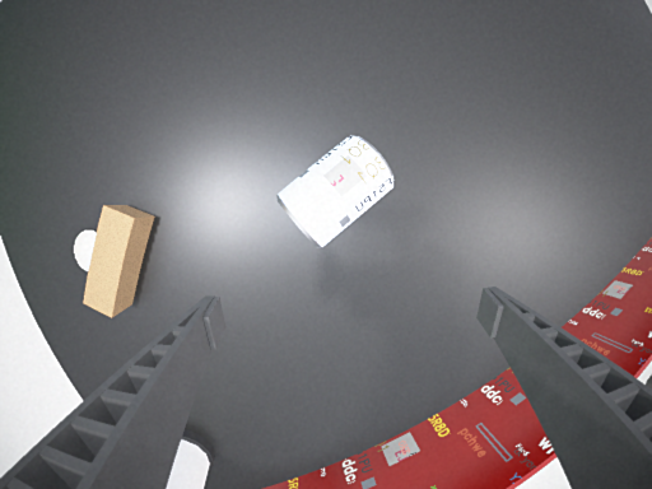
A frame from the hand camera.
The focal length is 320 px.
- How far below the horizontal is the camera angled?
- about 81 deg
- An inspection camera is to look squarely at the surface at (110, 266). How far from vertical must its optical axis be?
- about 0 deg
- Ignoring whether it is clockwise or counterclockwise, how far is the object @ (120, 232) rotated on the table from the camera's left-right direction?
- about 69 deg
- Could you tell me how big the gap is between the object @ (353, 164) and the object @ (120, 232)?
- about 156 millimeters
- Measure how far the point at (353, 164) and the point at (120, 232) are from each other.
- about 258 millimeters
